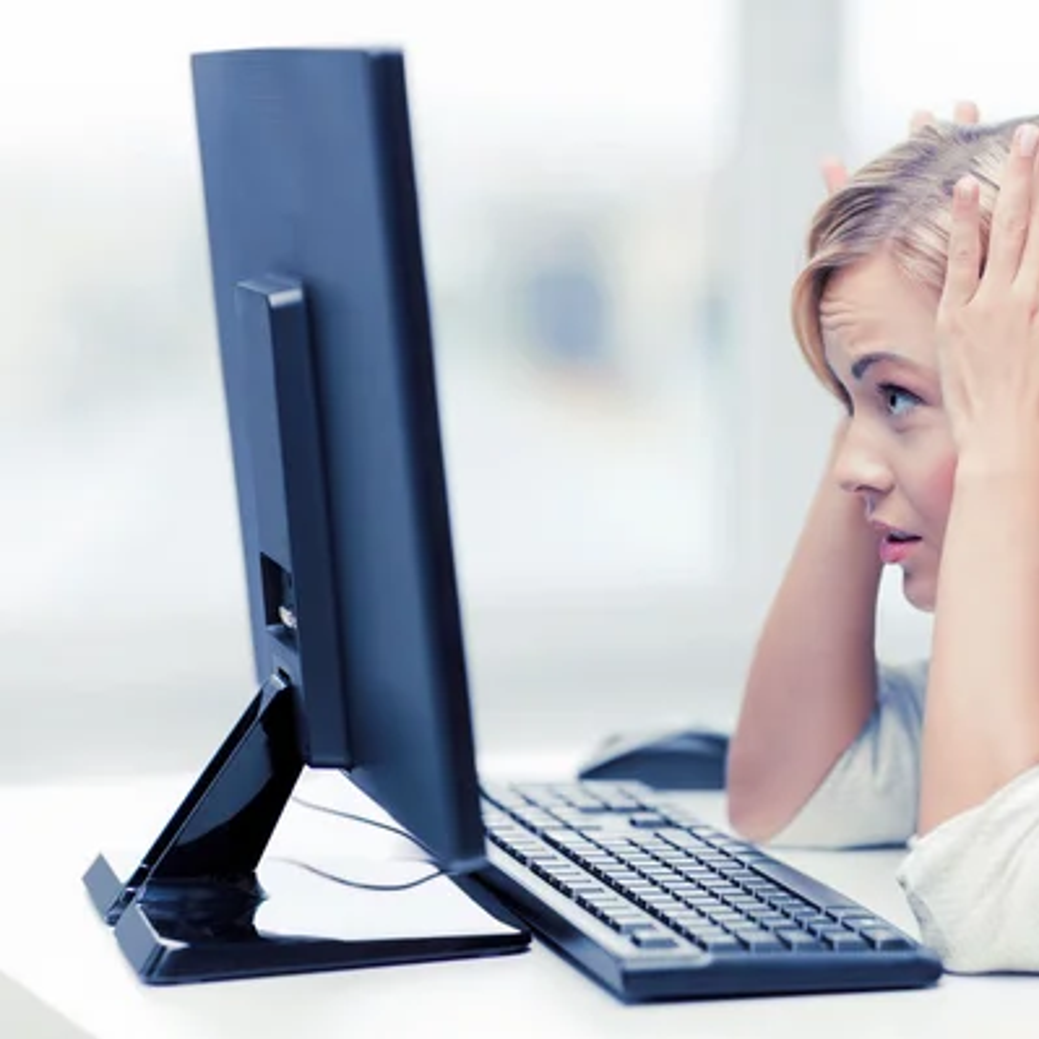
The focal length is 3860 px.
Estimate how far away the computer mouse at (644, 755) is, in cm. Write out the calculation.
Edge pixels: (579, 769), (726, 769)
True size ≈ 8.7 cm
Size in the image = 726 − 579 = 147 px
Distance from the camera = focal length × true size ÷ size in the image = 3860 × 8.7 ÷ 147 = 228.4 cm
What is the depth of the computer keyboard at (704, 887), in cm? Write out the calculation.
Edge pixels: (498, 784), (890, 990)
True size ≈ 20.1 cm
Size in the image = √((890 − 498)² + (990 − 784)²) = 443 px
Distance from the camera = focal length × true size ÷ size in the image = 3860 × 20.1 ÷ 443 = 175.1 cm
